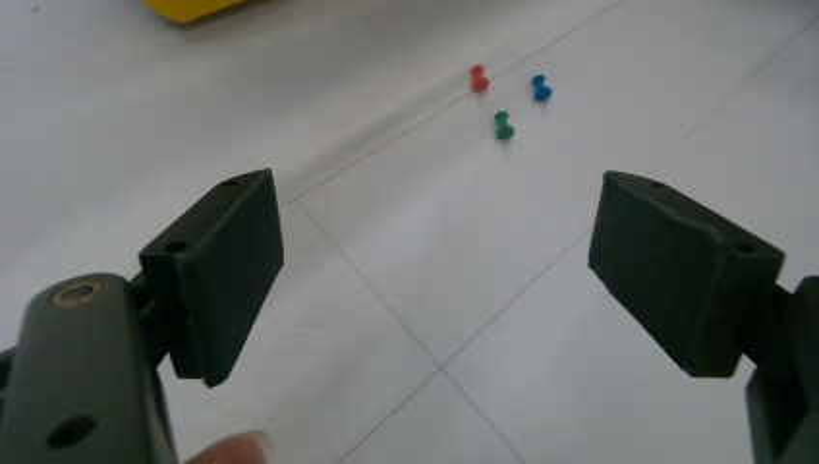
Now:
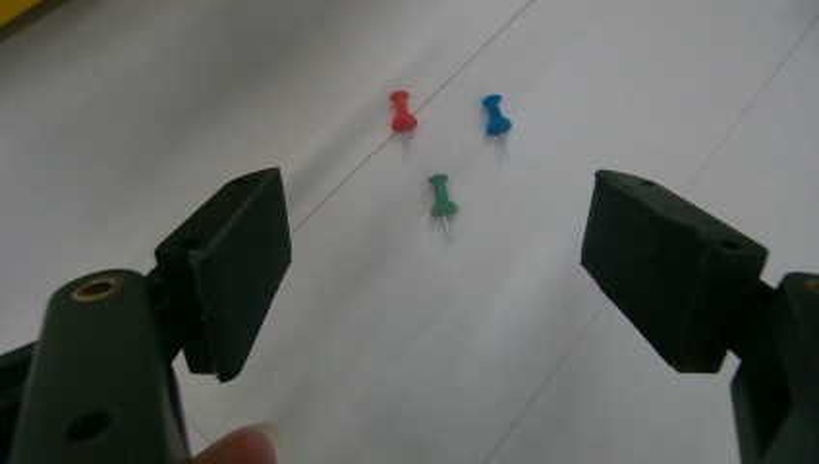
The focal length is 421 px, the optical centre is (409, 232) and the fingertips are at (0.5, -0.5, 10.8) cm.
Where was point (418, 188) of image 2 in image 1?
[486, 123]
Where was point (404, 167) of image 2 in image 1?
[477, 111]
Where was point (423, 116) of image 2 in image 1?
[493, 84]
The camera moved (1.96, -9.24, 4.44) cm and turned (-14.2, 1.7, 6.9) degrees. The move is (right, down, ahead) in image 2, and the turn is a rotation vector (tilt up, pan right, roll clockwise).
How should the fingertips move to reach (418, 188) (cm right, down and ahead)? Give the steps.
In image 1: (486, 123)
Lens distortion: small
With the camera's turn undone = (486, 123) rotated by (14.2, -1.7, -6.9) degrees = (459, -7)
Parallax in y = -7 - 188 = -195 px
Pixels from centre = -7 - 232 = -239 px
Depth = (focal length * move down - pixels from centre * move ahead) / parallax = (421 * (-9.24) - (-239) * 4.44) / (-195) = (-3890.04 - (-1061.16)) / (-195) = -2828.88 / (-195) = 14.5 cm
Right of the camera = (x - centre x) * depth / focal length = (418 - 409) * 14.5 / 421 = 0.3 cm
Down from the camera = (y - centre y) * depth / focal length = (188 - 232) * 14.5 / 421 = -1.5 cm
Offset = (right, down, depth) - fingertips = (0.3, -1.5, 14.5) - (0.5, -0.5, 10.8) = (-0.2, -1.0, 3.7) cm
Would the fingertips close on that exact spot? no
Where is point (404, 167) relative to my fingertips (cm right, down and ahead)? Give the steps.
In image 1: (477, 111)
Lens distortion: small
With the camera's turn undone = (477, 111) rotated by (14.2, -1.7, -6.9) degrees = (448, -20)
Parallax in y = -20 - 167 = -187 px
Pixels from centre = -20 - 232 = -252 px
Depth = (focal length * move down - pixels from centre * move ahead) / parallax = (421 * (-9.24) - (-252) * 4.44) / (-187) = (-3890.04 - (-1118.88)) / (-187) = -2771.16 / (-187) = 14.8 cm
Right of the camera = (x - centre x) * depth / focal length = (404 - 409) * 14.8 / 421 = -0.2 cm
Down from the camera = (y - centre y) * depth / focal length = (167 - 232) * 14.8 / 421 = -2.3 cm
Offset = (right, down, depth) - fingertips = (-0.2, -2.3, 14.8) - (0.5, -0.5, 10.8) = (-0.7, -1.8, 4.0) cm
Would the fingertips close on that exact spot? no
